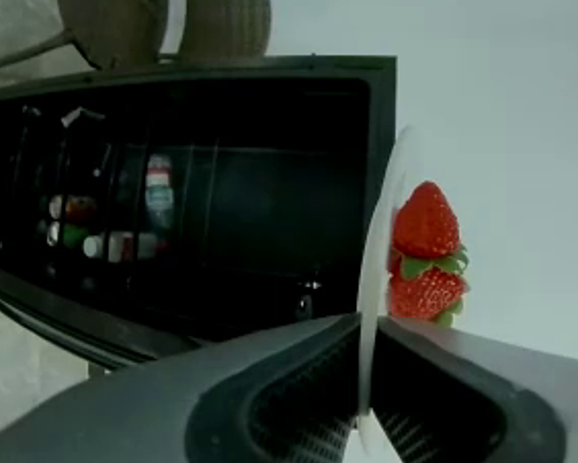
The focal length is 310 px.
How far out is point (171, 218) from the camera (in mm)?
751

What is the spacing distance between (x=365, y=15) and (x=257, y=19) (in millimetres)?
377

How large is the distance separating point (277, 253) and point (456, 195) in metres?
0.55

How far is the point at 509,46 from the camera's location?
75.2 centimetres

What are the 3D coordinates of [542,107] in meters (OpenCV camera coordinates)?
(0.810, -0.379, 0.728)

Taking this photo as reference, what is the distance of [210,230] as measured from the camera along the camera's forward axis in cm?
71.6

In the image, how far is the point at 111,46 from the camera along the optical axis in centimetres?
65.4

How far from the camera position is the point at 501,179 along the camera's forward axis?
777mm

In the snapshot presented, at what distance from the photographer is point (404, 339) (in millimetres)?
91

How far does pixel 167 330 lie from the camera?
1.175 ft

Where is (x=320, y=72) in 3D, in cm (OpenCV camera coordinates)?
(3.5, -20.2, 36.0)

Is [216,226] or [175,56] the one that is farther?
[175,56]

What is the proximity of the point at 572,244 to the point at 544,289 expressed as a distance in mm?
170

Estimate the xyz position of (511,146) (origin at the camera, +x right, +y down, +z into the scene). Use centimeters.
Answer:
(67.9, -24.4, 76.6)

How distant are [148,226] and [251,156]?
307mm

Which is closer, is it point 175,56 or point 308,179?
point 308,179

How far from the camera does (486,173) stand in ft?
2.60

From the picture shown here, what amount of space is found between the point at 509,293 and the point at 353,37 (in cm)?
97.4

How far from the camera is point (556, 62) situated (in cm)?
70.0

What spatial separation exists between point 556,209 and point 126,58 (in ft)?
4.29
